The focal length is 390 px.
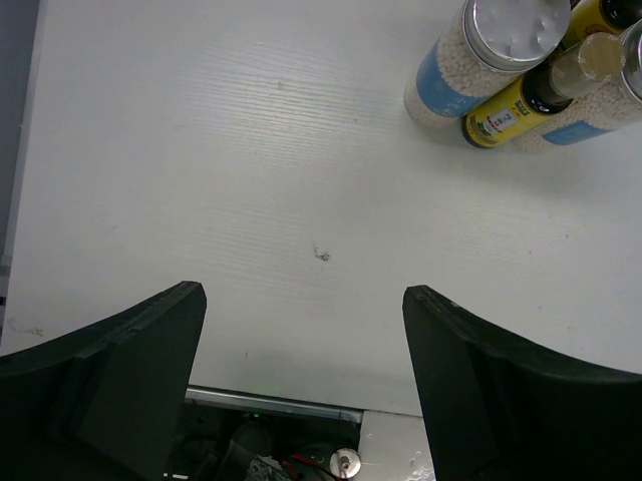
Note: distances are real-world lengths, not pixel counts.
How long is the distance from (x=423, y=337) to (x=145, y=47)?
360mm

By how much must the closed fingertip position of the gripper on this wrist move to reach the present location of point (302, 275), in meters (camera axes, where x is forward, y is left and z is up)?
(0.212, 0.008, -0.009)

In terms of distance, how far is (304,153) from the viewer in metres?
0.358

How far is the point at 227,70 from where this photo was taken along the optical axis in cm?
35.3

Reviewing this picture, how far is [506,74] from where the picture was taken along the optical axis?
0.744ft

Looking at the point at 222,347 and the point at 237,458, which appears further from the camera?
the point at 222,347

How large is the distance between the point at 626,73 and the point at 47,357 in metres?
0.303

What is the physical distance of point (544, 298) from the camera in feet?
1.211

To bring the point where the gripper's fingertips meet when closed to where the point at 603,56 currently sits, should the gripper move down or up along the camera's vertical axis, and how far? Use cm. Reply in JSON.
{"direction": "up", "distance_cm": 12.2}

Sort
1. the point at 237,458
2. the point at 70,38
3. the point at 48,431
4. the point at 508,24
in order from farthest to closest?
the point at 70,38
the point at 237,458
the point at 508,24
the point at 48,431

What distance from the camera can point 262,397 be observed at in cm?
36.8

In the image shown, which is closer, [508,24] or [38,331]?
[508,24]

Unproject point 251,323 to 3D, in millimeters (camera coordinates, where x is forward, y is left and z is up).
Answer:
(362, 61, -71)

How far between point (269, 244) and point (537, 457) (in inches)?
12.06

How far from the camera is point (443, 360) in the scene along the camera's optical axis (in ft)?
0.356

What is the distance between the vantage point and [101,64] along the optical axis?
1.148 ft

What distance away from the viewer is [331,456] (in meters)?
0.373

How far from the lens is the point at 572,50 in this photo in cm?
21.8

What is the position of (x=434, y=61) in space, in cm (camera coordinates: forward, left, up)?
(26.6, -8.0, 12.7)

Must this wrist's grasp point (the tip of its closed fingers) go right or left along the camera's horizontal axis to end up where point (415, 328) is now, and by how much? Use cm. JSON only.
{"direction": "right", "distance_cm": 4.0}

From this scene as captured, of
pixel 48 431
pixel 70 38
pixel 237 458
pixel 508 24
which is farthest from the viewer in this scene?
pixel 70 38

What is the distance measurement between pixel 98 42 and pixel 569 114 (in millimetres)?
395

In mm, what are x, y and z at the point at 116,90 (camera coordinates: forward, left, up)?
(351, 181, 141)

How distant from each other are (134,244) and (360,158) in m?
0.220

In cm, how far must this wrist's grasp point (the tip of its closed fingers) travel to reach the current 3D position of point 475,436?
7.9

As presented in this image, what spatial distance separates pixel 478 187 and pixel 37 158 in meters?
0.405

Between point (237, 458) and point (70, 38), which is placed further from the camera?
point (70, 38)
